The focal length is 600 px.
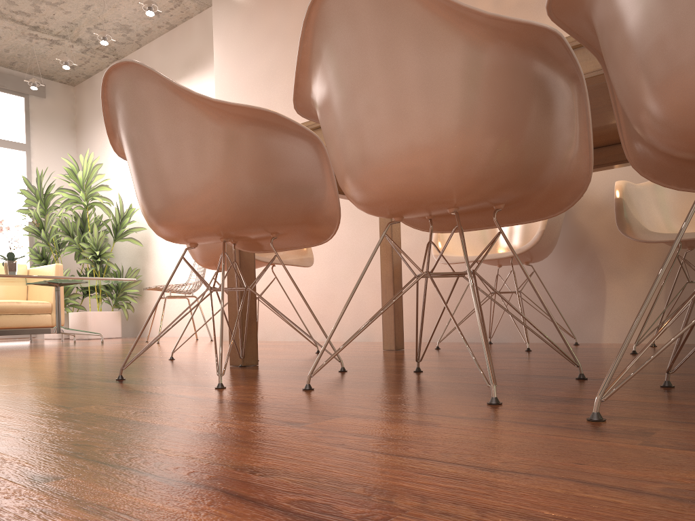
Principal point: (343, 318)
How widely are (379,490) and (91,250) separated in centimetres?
665

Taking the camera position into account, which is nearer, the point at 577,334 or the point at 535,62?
the point at 535,62

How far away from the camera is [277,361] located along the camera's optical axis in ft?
7.95

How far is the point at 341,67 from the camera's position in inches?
50.5

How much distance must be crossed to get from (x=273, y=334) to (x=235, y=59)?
2.25m

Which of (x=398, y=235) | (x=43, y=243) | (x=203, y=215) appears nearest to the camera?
(x=203, y=215)

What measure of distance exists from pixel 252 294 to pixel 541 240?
1372 mm

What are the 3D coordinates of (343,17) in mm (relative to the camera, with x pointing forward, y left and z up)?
(1234, -2, 621)

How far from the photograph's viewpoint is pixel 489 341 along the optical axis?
3.28 meters

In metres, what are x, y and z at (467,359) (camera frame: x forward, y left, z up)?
(2.21, -0.46, -0.15)

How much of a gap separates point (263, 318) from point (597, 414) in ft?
12.8

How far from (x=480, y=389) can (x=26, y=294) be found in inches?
247

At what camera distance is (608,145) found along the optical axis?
2.24 meters

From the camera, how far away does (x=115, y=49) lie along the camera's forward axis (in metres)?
7.05

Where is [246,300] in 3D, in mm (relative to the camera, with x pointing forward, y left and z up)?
(2207, 355, 68)

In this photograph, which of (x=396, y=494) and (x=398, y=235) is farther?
(x=398, y=235)

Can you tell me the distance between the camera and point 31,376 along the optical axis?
2025 millimetres

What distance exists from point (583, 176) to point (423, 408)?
73 centimetres

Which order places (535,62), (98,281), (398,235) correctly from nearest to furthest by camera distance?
(535,62) < (398,235) < (98,281)

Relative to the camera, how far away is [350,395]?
1.31 meters

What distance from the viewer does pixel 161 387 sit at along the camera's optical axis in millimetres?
1574

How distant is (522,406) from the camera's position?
109cm

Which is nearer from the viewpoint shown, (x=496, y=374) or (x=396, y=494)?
(x=396, y=494)
